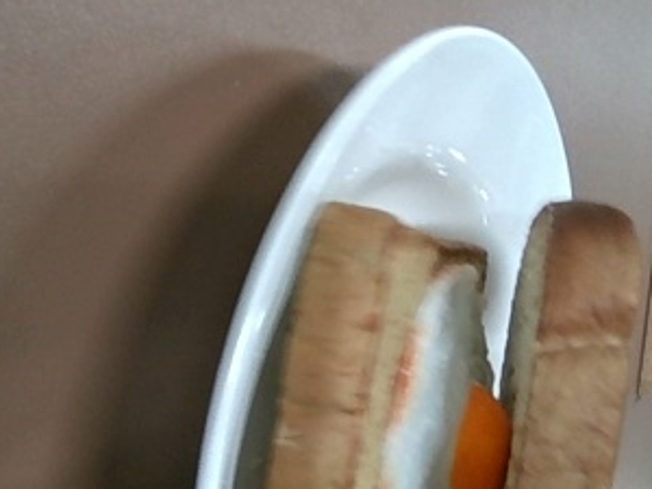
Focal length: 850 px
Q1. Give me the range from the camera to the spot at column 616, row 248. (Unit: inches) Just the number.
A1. 7.1

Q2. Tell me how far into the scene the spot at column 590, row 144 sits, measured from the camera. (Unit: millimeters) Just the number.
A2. 438

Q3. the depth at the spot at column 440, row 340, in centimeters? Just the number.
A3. 18.8

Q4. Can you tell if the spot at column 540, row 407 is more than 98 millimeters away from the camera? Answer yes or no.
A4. Yes.

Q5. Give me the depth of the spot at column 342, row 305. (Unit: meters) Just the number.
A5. 0.155

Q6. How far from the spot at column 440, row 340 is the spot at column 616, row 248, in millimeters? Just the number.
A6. 41

